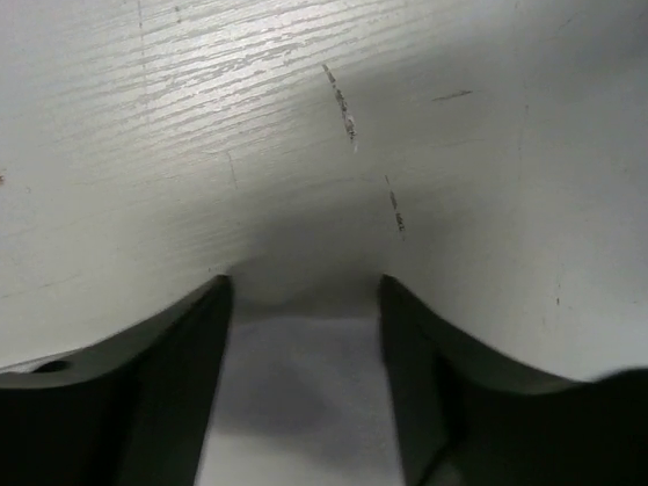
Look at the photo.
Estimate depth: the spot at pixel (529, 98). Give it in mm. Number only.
131

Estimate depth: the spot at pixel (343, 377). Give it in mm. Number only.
160

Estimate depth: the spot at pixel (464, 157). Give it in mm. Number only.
136

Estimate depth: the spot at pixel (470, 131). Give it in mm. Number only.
134

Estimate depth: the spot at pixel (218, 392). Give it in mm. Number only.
163

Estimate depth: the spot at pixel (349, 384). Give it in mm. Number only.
161

